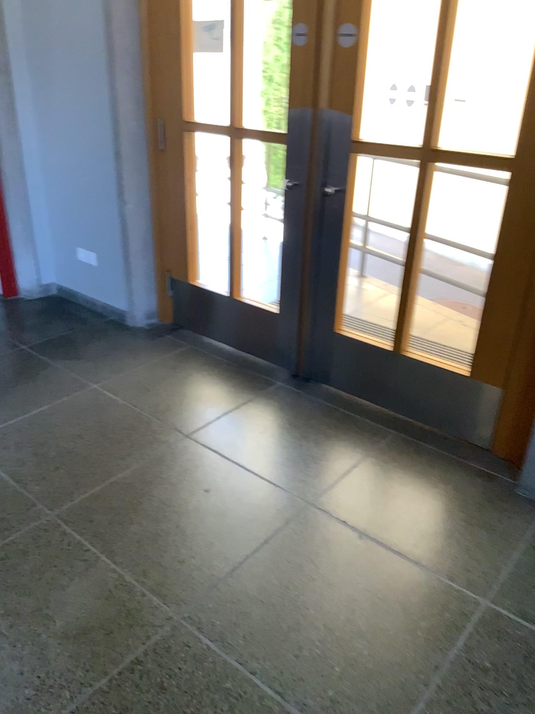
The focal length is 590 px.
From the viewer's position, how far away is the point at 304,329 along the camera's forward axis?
309 centimetres

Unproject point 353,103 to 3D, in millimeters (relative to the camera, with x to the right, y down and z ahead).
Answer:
(376, -1055, 2553)

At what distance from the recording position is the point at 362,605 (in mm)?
1854

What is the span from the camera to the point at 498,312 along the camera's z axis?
2.39m

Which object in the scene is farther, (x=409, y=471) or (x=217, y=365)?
(x=217, y=365)

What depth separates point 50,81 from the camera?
11.6ft

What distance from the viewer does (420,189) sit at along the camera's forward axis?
8.01 feet

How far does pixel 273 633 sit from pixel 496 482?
1180 millimetres

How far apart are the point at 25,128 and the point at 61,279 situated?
0.99 metres

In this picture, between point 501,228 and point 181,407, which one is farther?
point 181,407

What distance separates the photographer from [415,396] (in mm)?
2787

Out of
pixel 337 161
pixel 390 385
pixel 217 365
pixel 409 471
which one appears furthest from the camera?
pixel 217 365

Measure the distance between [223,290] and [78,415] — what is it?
1094 mm

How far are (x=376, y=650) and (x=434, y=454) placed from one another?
106cm

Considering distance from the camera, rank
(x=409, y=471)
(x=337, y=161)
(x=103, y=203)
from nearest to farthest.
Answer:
1. (x=409, y=471)
2. (x=337, y=161)
3. (x=103, y=203)

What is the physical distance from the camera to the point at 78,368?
10.6 ft

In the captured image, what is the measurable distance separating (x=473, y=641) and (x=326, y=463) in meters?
0.94

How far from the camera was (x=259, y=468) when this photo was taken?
2475mm

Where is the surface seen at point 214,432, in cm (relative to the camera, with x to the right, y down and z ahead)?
(-24, 38, 270)

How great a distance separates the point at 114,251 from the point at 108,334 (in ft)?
1.67

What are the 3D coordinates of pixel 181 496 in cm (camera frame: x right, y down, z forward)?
(-33, 57, 230)

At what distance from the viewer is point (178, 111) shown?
319 centimetres

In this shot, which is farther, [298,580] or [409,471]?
[409,471]
